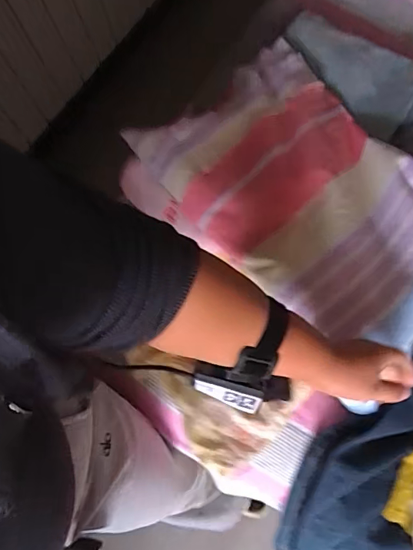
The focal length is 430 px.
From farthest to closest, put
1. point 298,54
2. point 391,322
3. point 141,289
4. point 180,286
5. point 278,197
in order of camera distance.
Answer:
1. point 298,54
2. point 278,197
3. point 391,322
4. point 180,286
5. point 141,289

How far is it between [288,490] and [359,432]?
14.2 centimetres

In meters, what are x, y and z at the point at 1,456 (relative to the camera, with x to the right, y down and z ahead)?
(-0.096, 0.086, 0.207)

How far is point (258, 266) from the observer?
506 mm

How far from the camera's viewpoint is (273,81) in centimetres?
63.1

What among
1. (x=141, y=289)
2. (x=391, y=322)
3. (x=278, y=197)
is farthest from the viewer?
(x=278, y=197)

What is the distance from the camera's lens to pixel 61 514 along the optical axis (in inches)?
10.46

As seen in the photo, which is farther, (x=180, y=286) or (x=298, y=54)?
(x=298, y=54)

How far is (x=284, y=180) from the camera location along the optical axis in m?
0.541

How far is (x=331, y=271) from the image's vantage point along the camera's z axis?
19.30 inches

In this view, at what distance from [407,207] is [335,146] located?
12.3cm

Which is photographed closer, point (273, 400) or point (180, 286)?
point (180, 286)

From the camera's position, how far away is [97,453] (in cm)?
48.2

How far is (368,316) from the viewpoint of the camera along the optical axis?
0.481m

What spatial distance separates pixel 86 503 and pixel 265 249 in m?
0.351

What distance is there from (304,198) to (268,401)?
265 mm

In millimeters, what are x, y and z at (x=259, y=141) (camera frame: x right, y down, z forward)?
(70, -169, 557)

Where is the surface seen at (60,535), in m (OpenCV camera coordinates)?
(-0.090, 0.162, 0.265)

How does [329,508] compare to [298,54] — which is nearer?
[329,508]

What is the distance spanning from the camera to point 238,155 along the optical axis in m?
0.555

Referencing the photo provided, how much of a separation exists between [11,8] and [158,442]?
950 mm

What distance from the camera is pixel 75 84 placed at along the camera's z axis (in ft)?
4.120

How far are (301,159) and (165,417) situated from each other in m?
0.402
